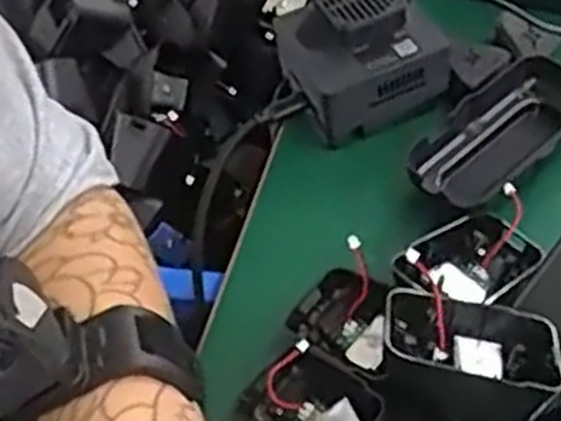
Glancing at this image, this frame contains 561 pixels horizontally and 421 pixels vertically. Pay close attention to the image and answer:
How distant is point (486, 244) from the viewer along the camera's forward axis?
432 millimetres

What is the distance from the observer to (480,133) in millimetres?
481

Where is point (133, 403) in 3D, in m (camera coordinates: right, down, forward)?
(-0.047, 0.062, 0.293)

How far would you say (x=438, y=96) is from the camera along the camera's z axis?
1.653ft

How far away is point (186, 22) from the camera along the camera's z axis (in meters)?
0.613

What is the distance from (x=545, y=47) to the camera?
19.84 inches

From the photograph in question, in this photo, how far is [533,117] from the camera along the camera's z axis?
0.495 m

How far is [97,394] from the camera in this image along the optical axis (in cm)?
29.9

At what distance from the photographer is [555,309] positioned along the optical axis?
38.1cm

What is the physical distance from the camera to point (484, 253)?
0.433 m
